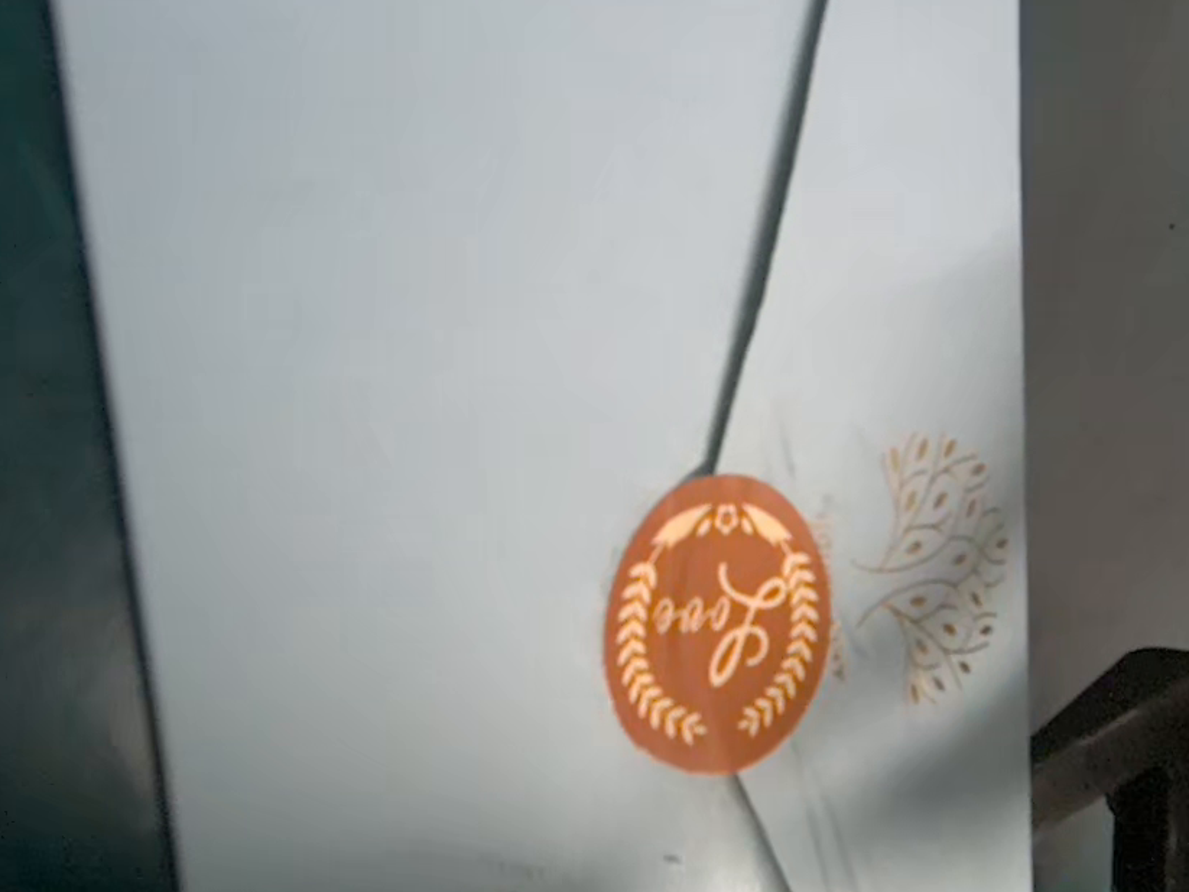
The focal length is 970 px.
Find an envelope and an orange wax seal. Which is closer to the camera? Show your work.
Envelope: at (542, 32), depth ≈ 7.6 cm
Orange wax seal: at (715, 610), depth ≈ 9.8 cm
Compare the depths: 7.6 < 9.8
Closer: envelope
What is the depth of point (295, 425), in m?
0.067
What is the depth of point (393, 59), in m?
0.068
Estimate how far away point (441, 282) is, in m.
0.073
